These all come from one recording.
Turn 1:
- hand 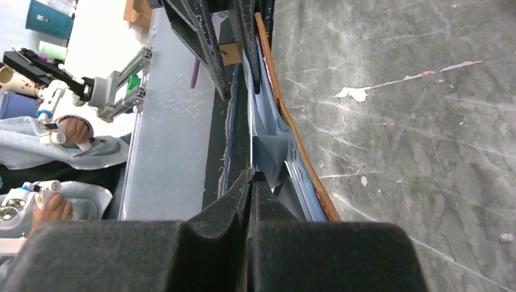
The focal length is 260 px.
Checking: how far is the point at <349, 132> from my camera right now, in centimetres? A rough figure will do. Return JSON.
{"value_cm": 25}
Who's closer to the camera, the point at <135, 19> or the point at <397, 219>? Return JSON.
{"value": "point at <397, 219>"}
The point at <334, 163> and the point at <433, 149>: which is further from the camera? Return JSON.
{"value": "point at <334, 163>"}
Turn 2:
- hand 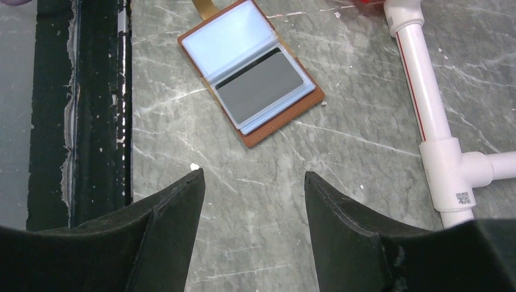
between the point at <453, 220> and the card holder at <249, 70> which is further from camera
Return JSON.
{"value": "card holder at <249, 70>"}
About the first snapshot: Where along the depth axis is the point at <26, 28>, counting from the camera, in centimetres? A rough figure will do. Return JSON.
{"value_cm": 206}
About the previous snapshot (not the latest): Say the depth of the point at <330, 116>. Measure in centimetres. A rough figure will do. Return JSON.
{"value_cm": 27}
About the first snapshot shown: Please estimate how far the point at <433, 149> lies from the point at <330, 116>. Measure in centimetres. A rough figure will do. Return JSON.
{"value_cm": 10}
